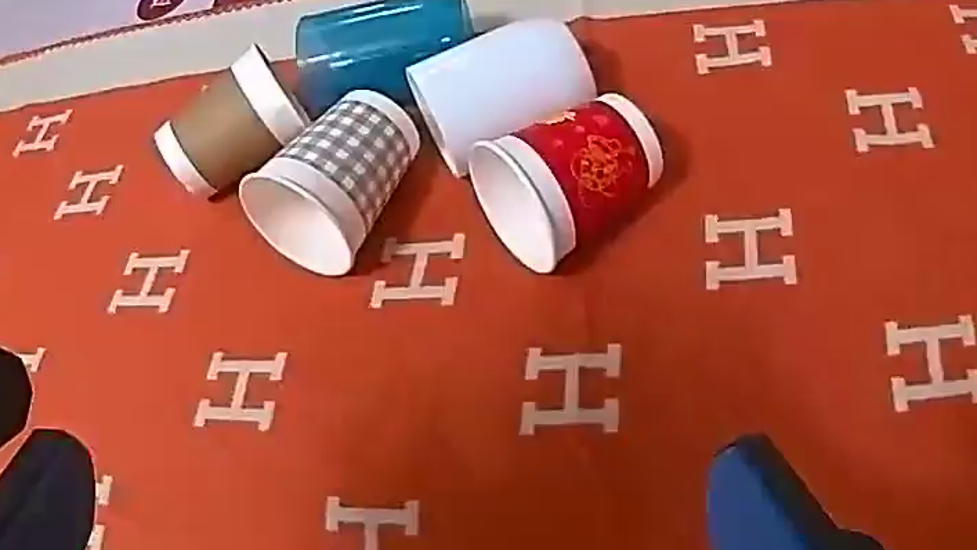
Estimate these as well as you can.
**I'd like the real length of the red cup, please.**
99 mm

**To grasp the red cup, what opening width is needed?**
64 mm

